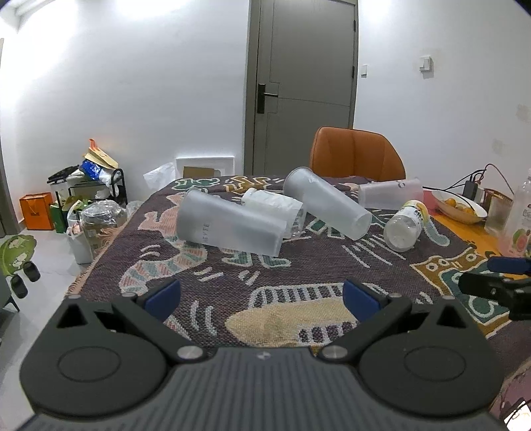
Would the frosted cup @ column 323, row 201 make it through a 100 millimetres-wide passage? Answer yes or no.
Yes
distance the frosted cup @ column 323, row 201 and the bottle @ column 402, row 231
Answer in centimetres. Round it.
It comes to 15 centimetres.
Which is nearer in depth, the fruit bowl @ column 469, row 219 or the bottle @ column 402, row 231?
The bottle is the nearer one.
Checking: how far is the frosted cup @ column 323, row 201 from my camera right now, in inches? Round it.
Its depth is about 17 inches.
